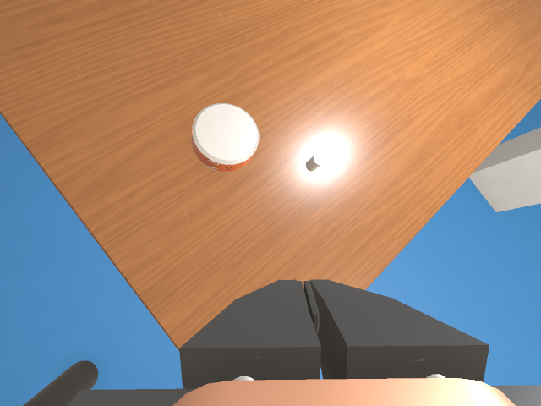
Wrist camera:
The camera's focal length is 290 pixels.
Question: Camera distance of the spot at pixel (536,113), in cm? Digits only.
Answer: 185.2

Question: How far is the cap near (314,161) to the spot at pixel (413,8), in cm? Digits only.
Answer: 45.0

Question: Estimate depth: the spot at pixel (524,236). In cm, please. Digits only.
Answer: 155.2

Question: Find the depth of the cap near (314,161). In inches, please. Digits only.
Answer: 15.7

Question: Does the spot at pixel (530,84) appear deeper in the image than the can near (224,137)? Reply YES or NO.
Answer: YES

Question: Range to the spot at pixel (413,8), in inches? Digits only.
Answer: 23.1

